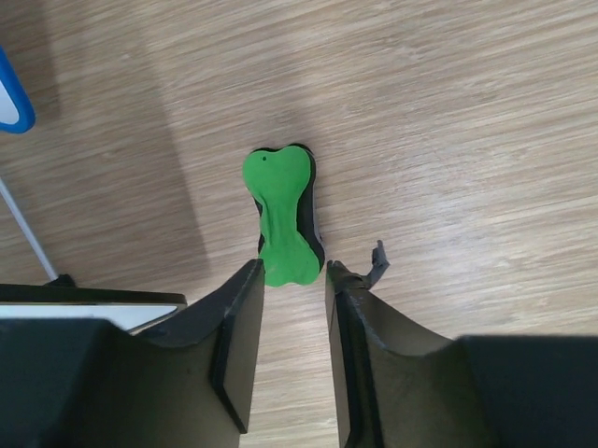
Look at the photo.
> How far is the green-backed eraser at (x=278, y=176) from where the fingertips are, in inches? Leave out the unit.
2.2
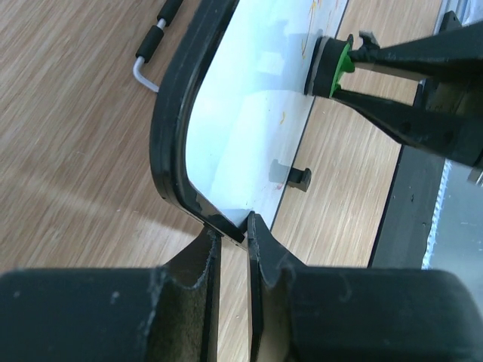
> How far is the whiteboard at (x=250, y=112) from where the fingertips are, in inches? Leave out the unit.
2.5
